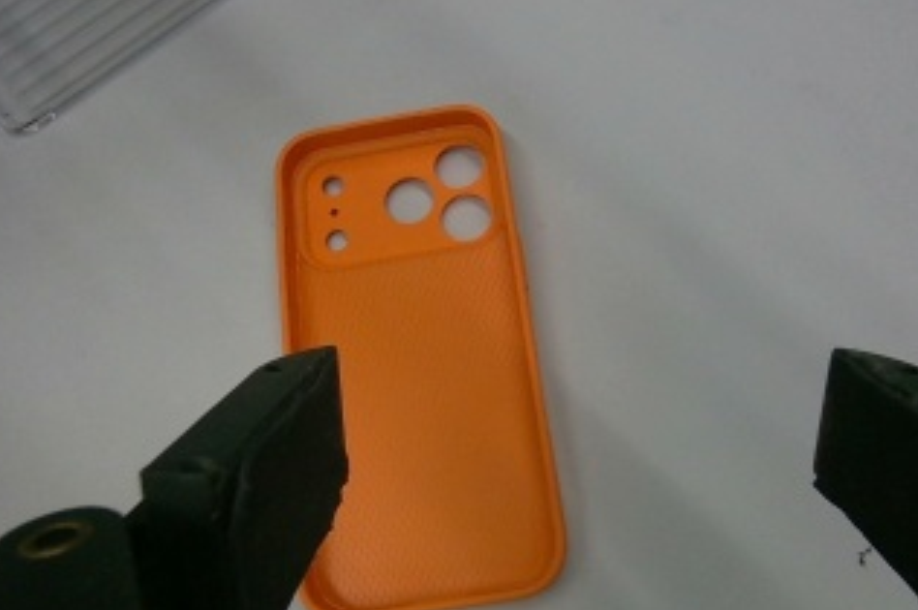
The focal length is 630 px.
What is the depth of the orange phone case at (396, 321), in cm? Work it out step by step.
Actual span ≈ 15.5 cm
Endpoints: (366, 123), (441, 608)
Span in the image = sqrt((441 - 366)^2 + (608 - 123)^2) = 491 px
Distance from the camera = focal length * actual span / span in the image = 630 * 15.5 / 491 = 19.9 cm
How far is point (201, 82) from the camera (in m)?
0.23
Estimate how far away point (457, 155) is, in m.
0.22
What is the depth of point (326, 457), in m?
0.09
